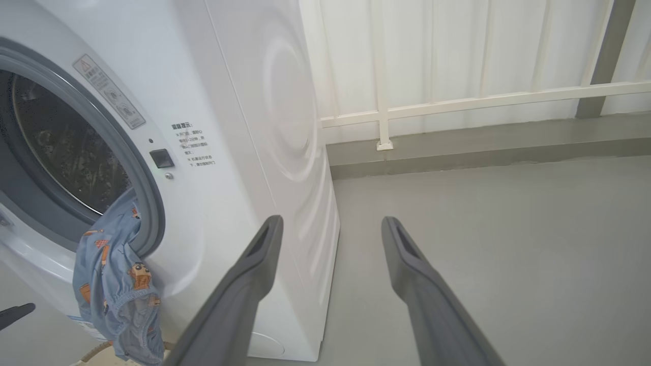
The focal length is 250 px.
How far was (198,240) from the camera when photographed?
13.66 inches

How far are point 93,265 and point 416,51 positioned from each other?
1202mm

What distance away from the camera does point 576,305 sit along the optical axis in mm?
497

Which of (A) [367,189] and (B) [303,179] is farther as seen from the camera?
(A) [367,189]

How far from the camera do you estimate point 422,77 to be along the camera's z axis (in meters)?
1.051

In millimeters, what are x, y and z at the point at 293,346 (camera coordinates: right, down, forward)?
(-58, 267, 461)

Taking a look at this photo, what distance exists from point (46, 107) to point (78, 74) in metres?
0.328

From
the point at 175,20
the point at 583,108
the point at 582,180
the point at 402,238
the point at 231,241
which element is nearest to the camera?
the point at 402,238

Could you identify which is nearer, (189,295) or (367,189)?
(189,295)

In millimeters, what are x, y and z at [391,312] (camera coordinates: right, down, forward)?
(155, 254, 574)

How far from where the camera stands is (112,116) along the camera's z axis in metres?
0.271

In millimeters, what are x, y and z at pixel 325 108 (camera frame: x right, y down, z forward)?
(6, -444, 1182)

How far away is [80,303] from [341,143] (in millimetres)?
1154

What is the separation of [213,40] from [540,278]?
0.769 meters

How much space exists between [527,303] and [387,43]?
1013 millimetres

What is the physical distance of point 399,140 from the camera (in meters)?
1.234

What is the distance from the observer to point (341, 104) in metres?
1.180

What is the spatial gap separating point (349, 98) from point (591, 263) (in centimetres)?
100.9

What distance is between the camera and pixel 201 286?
39.1 centimetres

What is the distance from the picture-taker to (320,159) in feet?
2.061

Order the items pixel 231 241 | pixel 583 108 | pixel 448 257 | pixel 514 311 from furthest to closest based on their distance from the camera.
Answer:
pixel 583 108 → pixel 448 257 → pixel 514 311 → pixel 231 241

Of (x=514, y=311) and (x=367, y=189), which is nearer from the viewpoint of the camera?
(x=514, y=311)

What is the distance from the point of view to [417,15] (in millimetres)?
939
